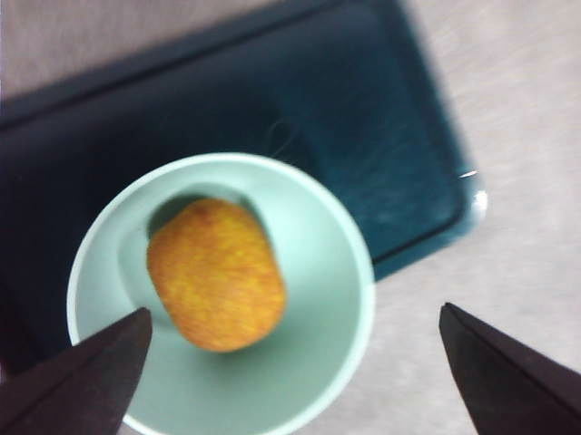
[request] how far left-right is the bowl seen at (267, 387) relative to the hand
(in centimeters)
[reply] Looks like 1.5 centimeters left.
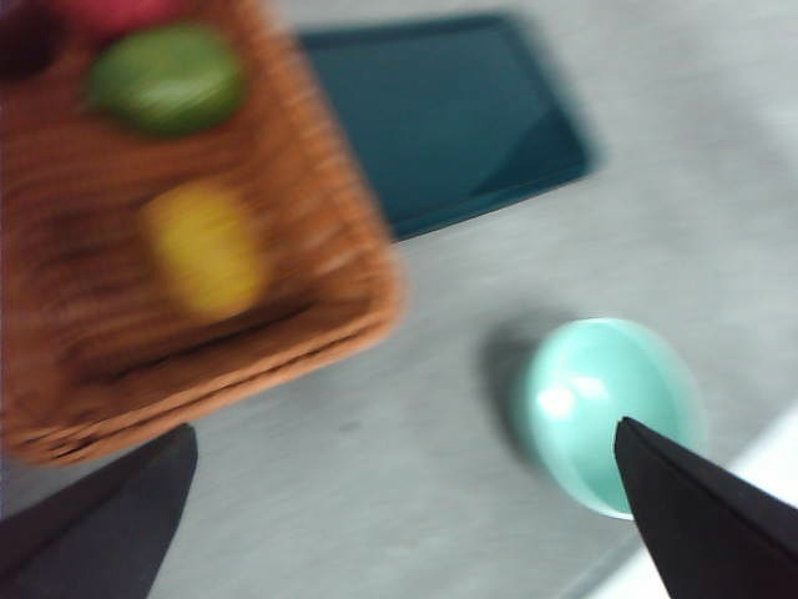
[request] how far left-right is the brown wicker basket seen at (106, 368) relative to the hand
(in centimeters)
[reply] Looks like 15.0 centimeters left.
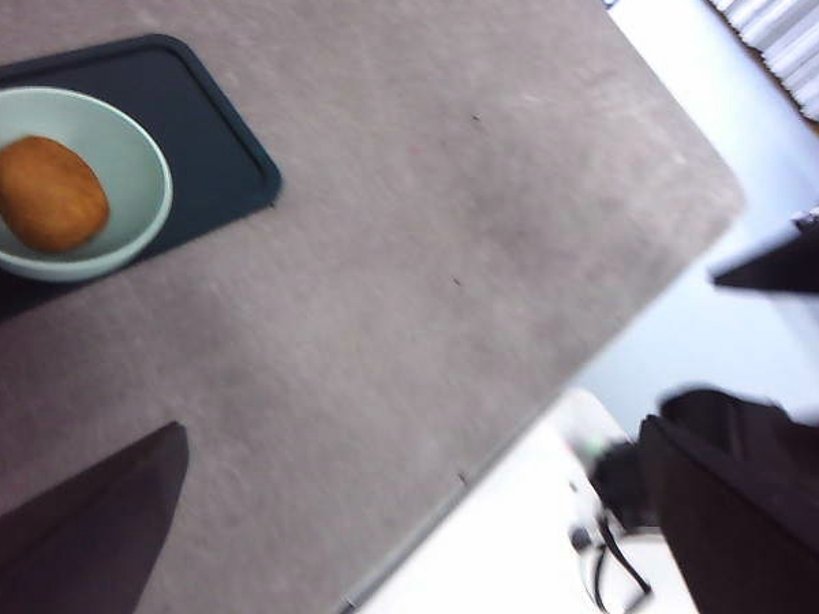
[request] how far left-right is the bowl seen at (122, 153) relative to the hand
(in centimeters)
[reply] Looks like 19.0 centimeters left.
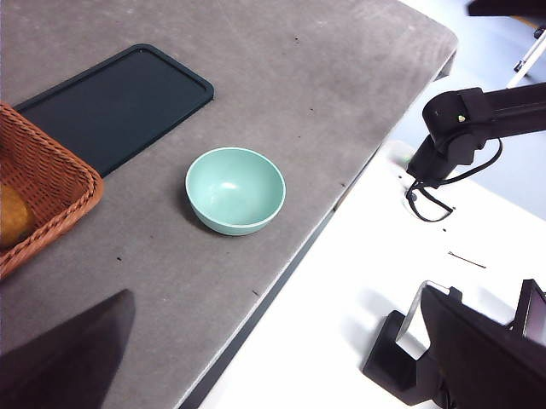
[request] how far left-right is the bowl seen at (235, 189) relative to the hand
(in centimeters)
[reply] Looks like 6.0 centimeters left.
